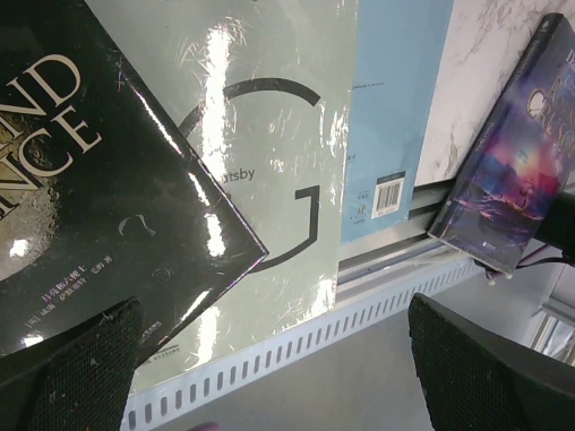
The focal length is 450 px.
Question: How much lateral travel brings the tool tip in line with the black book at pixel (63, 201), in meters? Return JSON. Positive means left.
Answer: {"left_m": 0.077}

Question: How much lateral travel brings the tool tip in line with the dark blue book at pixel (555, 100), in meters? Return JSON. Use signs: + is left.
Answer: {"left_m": -0.263}

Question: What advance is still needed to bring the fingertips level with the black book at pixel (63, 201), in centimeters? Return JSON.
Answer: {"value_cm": 3.6}

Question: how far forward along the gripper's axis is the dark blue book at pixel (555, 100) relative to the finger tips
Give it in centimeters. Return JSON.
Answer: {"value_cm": 28.8}

